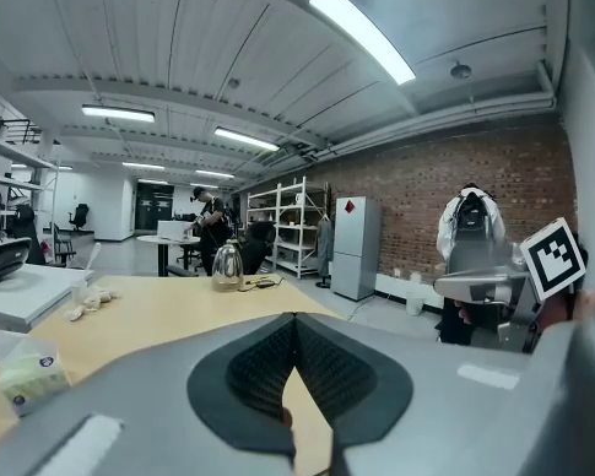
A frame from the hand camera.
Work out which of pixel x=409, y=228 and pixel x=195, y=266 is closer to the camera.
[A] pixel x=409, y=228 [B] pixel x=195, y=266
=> A
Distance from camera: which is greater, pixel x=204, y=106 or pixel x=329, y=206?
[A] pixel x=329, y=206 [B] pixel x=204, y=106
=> A
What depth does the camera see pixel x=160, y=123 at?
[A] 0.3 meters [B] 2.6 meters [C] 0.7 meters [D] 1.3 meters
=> B
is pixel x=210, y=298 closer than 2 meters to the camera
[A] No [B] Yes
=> B
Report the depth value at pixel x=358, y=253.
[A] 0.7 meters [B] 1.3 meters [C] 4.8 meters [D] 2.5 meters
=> D
